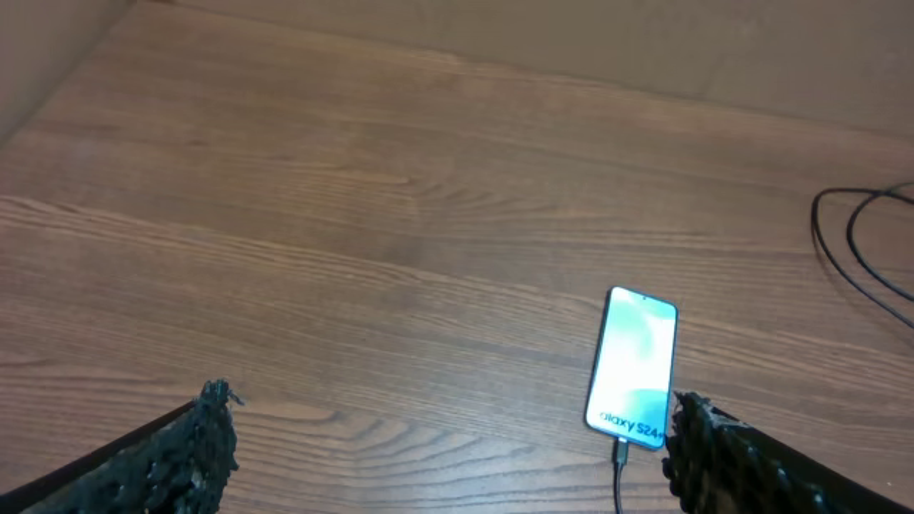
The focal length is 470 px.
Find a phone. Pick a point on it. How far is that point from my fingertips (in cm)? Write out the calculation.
Where the fingertips would meet: at (453, 421), depth ≈ 9.5 cm
Phone: at (633, 366), depth ≈ 46.6 cm
Forward = object depth − fingertip depth = 46.6 − 9.5 = 37.1 cm
Right of the fingertips ≈ 17.7 cm
Down from the fingertips ≈ 7.5 cm
Total distance = √(forward² + right² + down²) = √(37.1² + 17.7² + 7.5²) = 41.8 cm
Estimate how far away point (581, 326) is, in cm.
49.1
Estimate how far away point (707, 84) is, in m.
0.686
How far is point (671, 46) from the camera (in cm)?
64.7
